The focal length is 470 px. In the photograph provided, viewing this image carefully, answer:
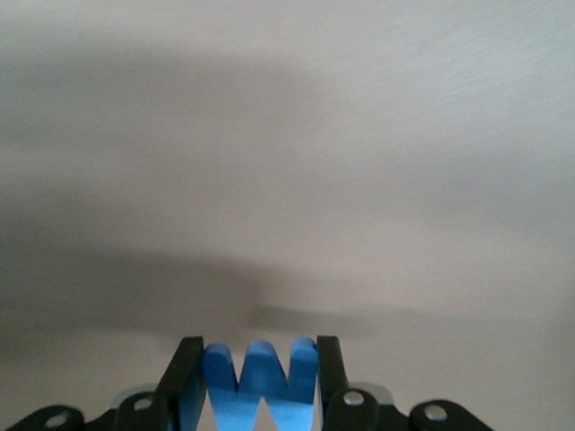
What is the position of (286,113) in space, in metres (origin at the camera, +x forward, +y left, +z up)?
(0.173, 0.000, 0.039)

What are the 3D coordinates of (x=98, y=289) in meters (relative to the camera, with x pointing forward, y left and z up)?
(0.193, 0.078, -0.030)

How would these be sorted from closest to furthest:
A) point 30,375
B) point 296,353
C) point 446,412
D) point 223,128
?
point 446,412, point 296,353, point 223,128, point 30,375

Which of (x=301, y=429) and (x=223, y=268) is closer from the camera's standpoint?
(x=301, y=429)

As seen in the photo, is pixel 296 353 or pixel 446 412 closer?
pixel 446 412

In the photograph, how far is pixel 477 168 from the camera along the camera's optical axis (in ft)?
0.593

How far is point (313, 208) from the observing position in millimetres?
185

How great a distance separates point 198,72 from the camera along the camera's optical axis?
0.168 metres

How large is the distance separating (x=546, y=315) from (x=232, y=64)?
168 mm

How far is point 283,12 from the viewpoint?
0.162 meters

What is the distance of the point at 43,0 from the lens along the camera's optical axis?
0.159 m

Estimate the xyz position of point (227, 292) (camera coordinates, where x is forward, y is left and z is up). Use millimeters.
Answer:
(195, 25, -32)

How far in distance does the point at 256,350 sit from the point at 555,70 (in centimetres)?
14.9

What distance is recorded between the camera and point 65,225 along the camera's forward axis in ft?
0.605

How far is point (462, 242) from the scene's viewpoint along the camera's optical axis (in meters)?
0.190

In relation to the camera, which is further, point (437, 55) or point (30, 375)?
point (30, 375)

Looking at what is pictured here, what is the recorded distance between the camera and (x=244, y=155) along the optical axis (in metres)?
0.178

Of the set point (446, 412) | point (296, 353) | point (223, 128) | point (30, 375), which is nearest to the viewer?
point (446, 412)

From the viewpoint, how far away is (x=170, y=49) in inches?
6.50

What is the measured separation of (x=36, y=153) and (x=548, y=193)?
0.201 meters

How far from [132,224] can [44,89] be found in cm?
6.0

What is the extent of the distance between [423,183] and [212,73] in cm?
9.1

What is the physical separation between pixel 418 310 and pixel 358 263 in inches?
1.35
